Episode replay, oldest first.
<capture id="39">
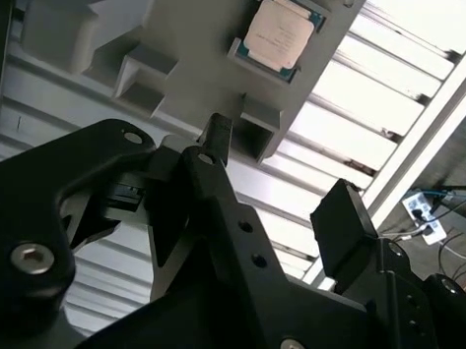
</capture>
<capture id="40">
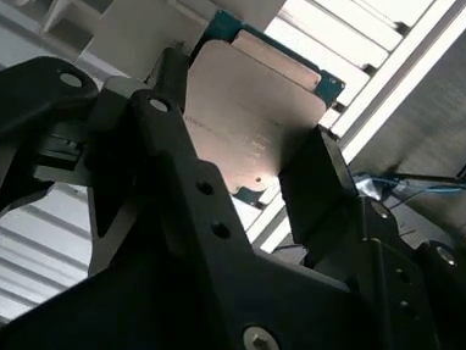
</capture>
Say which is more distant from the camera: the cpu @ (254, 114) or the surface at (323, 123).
the surface at (323, 123)
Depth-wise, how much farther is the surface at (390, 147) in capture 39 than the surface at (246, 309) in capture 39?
28.0 cm
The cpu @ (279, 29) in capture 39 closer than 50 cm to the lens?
yes
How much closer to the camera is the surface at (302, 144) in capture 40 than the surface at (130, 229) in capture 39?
26.8 cm
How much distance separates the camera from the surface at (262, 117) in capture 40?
14.4 cm
